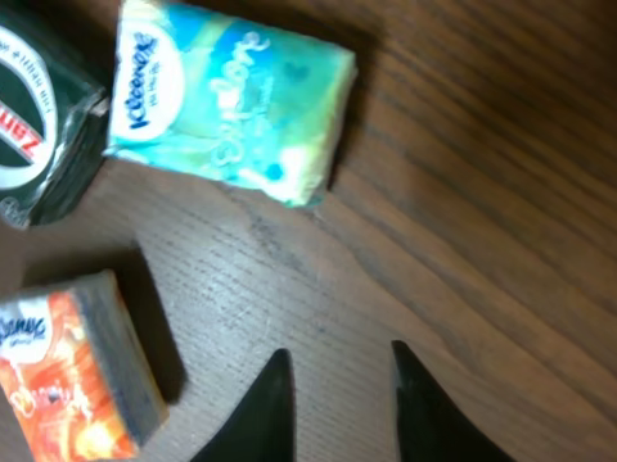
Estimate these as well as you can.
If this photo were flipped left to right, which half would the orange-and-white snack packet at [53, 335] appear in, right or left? right
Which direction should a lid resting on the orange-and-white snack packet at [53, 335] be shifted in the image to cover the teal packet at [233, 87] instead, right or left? right
